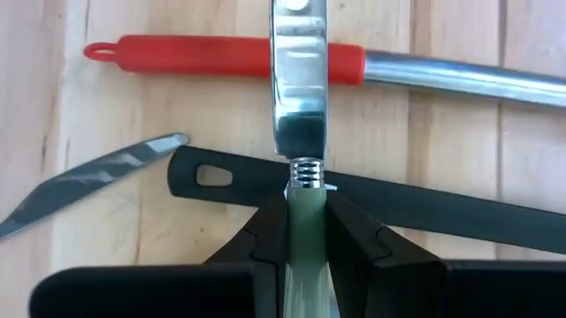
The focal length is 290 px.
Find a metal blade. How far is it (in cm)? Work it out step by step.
Position in the image: (87, 177)
Edges: (81, 164), (95, 191)
Size in the image = sqrt((95 - 81)^2 + (191 - 164)^2) = 30 px
Actual size: about 1.6 cm
Depth = focal length * actual size / size in the image = 290 * 1.6 / 30 = 15.5 cm
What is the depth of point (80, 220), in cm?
14.9
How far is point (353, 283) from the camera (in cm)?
7.1
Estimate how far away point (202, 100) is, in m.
0.15
